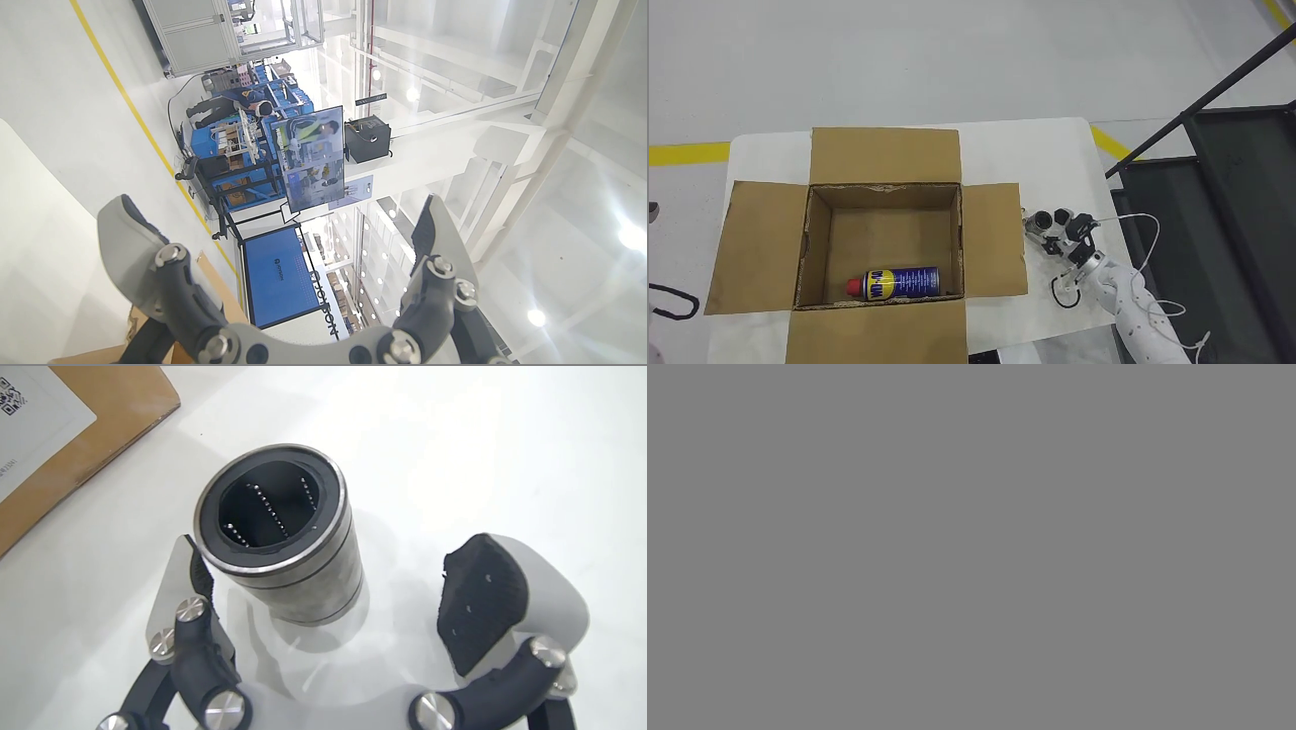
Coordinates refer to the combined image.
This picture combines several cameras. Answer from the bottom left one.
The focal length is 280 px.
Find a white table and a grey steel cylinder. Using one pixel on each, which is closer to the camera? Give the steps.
White table: at (445, 428), depth ≈ 19.1 cm
Grey steel cylinder: at (304, 574), depth ≈ 9.2 cm
Comparison: 9.2 < 19.1
Closer to the camera: grey steel cylinder
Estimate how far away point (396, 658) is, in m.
0.125
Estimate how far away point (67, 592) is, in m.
0.181
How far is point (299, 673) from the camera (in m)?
0.130
